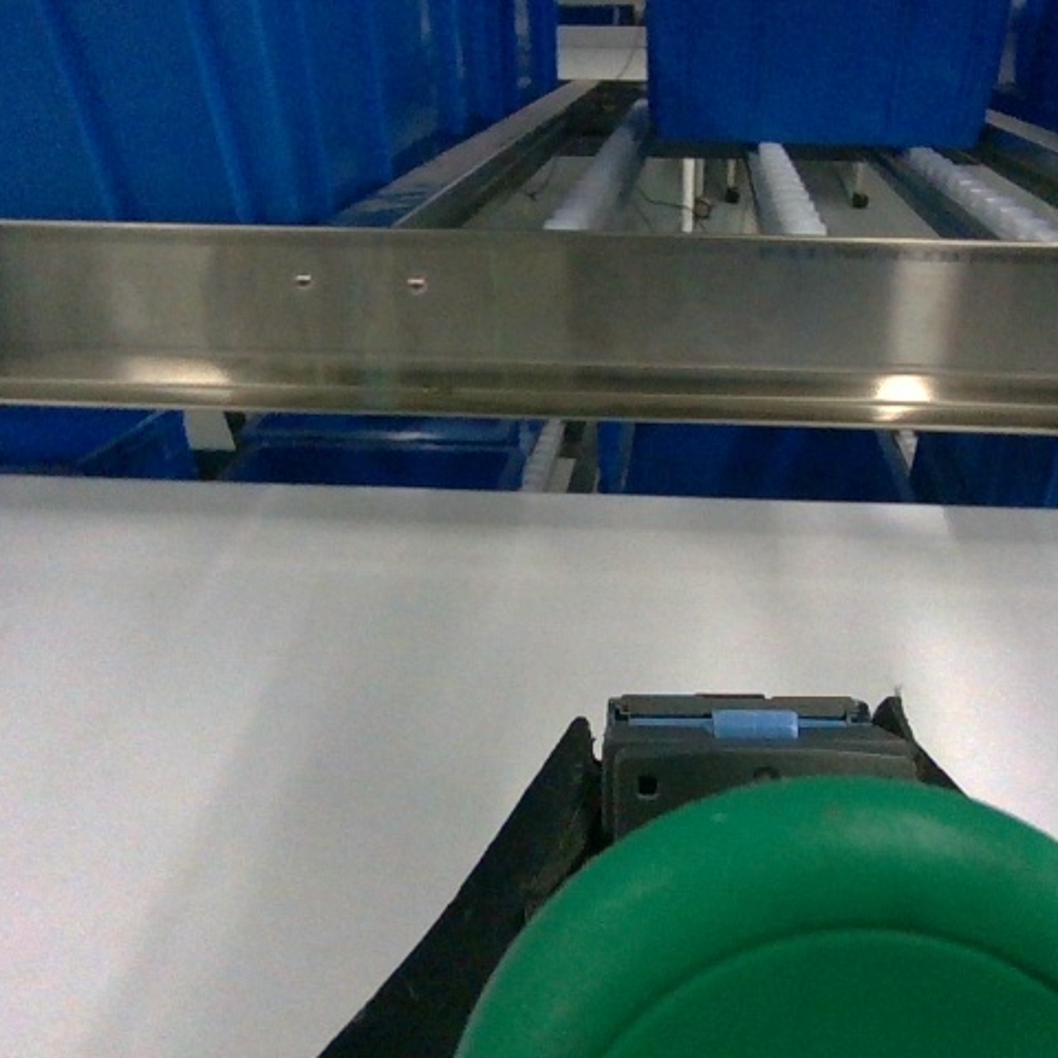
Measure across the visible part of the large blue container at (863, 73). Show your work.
Real span ≈ 32.4 cm
Endpoints: (651, 73), (995, 73)
Apparent span = 995 − 651 = 344 px
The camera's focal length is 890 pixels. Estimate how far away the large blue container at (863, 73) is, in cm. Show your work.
Distance = focal length × real span / apparent span = 890 × 32.4 / 344 = 83.8 cm
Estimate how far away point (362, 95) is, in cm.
48.4
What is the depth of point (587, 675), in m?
0.44
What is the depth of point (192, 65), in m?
0.40
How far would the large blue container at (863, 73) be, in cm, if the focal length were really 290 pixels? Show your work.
Distance = focal length × real span / apparent span = 290 × 32.4 / 344 = 27.3 cm
